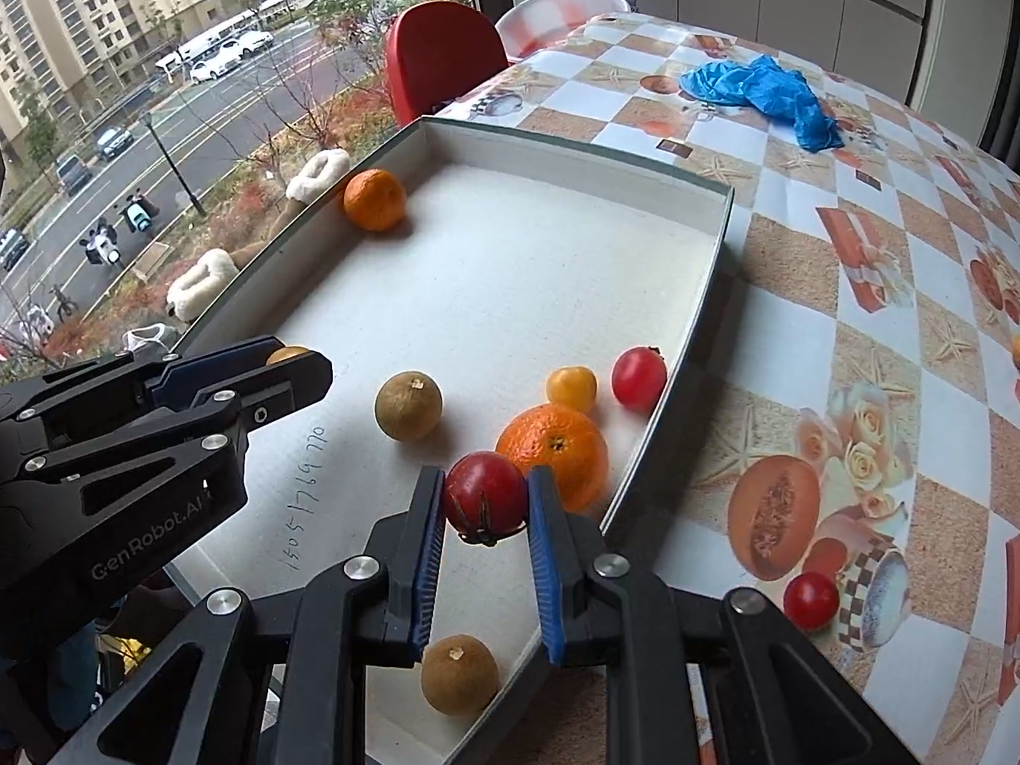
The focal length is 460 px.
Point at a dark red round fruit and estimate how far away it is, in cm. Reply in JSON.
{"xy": [483, 497], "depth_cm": 10.7}
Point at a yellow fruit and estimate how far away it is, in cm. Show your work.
Location: (570, 386)
Opposite edges: (548, 377), (596, 393)
Span in the image = sqrt((596 - 548)^2 + (393 - 377)^2) = 51 px
Actual span ≈ 1.9 cm
Distance = focal length * actual span / span in the image = 460 * 1.9 / 51 = 17.1 cm
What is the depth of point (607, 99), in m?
0.34
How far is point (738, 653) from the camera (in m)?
0.05
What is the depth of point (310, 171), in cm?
86.1
